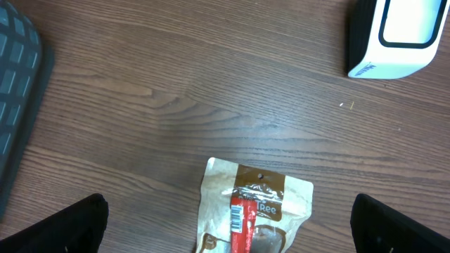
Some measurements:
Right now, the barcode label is two hundred twenty-three millimetres from the gripper tips.
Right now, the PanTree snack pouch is two hundred twenty-nine millimetres from the gripper tips.
